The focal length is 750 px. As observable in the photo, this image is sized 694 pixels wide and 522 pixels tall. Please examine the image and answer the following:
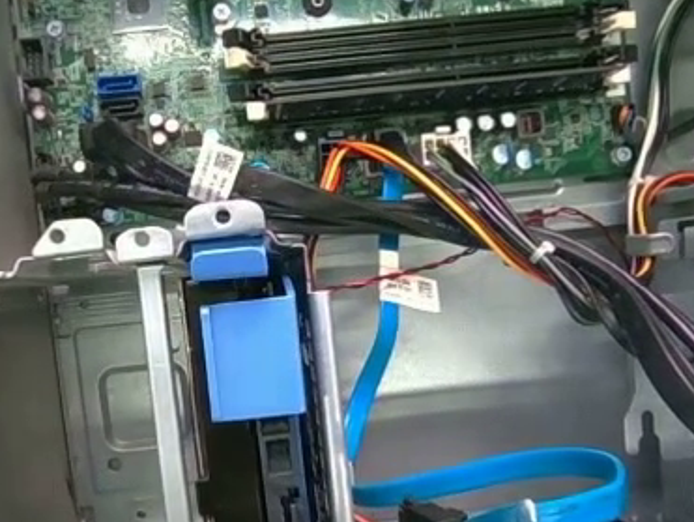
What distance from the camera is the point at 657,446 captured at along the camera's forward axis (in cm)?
28.1

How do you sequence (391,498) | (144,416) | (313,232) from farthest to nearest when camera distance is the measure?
(144,416), (313,232), (391,498)

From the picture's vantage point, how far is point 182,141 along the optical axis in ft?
0.985

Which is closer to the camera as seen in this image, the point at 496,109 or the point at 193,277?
the point at 193,277

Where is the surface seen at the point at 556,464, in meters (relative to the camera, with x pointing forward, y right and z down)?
(0.201, 0.056, 0.055)

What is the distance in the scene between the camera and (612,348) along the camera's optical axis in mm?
340

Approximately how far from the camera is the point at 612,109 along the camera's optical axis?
0.324m

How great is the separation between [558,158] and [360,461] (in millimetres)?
154

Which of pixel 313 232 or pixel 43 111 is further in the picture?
pixel 43 111

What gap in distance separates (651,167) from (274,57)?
0.520 ft

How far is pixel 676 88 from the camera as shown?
337 mm

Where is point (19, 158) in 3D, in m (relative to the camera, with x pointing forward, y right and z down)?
(0.272, -0.123, -0.039)

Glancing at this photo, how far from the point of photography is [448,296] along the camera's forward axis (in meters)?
0.333

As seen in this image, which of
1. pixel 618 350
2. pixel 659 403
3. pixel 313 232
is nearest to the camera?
pixel 313 232

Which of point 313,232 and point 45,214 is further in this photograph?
point 45,214

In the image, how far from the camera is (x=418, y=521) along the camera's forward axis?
0.588 ft

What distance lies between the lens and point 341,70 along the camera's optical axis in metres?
0.307

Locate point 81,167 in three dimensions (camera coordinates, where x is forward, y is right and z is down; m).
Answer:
(0.286, -0.104, -0.037)

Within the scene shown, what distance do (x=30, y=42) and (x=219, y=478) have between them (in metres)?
0.208

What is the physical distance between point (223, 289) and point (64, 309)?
0.555ft

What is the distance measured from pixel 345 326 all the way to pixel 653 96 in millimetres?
158

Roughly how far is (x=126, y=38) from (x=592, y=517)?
0.799 feet

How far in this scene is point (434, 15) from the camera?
0.316 metres
